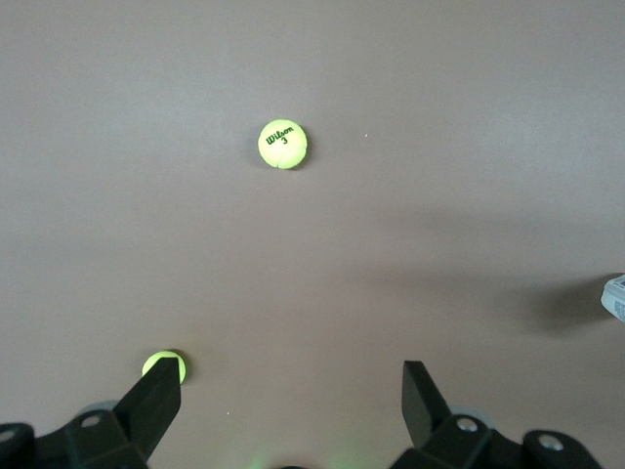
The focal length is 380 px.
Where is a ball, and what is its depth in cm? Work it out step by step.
Pixel: (283, 144)
Edges: (258, 144), (307, 144)
Size in the image = 307 - 258 = 49 px
Real size ≈ 6.8 cm
Distance from the camera = focal length * real size / size in the image = 380 * 6.8 / 49 = 52.7 cm
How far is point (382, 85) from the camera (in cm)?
55.3
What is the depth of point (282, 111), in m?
0.57
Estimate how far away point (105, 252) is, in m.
0.62
